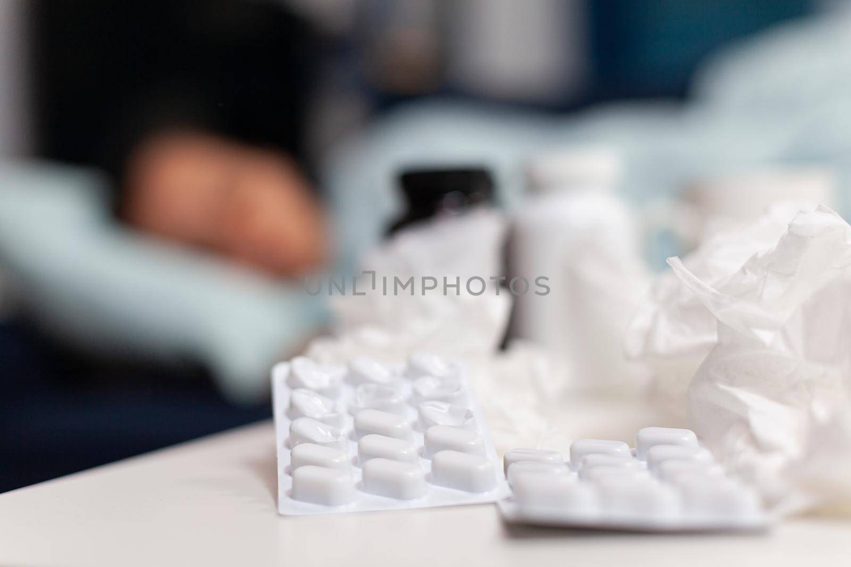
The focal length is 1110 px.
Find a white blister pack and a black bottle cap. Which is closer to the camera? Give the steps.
White blister pack: at (629, 486), depth ≈ 25.1 cm
Black bottle cap: at (442, 192), depth ≈ 44.2 cm
Depths: 25.1 < 44.2
Answer: white blister pack
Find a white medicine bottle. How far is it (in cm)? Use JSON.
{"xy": [578, 263], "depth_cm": 44.1}
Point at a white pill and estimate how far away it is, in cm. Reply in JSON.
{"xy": [555, 493], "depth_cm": 25.5}
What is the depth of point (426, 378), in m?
0.322
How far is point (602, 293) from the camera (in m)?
0.434
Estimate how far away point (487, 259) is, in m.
0.438
